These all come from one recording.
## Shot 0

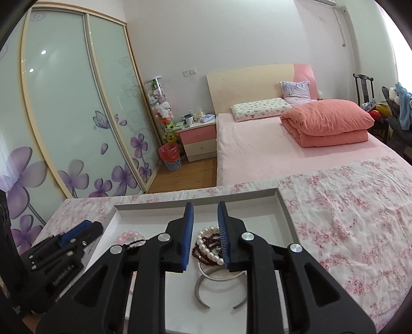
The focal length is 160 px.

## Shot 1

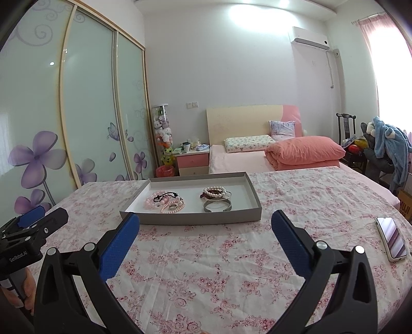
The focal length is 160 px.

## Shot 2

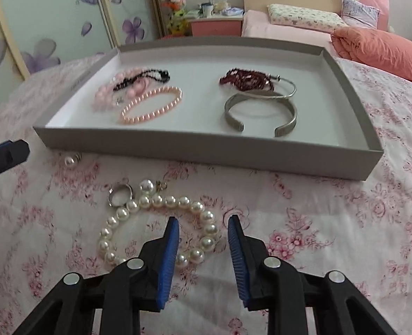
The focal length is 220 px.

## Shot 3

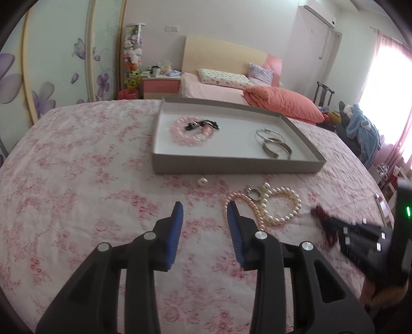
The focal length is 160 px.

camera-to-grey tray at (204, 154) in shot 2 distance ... 152 mm
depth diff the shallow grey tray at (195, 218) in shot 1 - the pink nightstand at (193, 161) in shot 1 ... -1825 mm
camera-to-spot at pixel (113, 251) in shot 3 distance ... 63 mm
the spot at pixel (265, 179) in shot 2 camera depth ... 151 mm
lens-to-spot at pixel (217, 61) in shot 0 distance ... 1685 mm
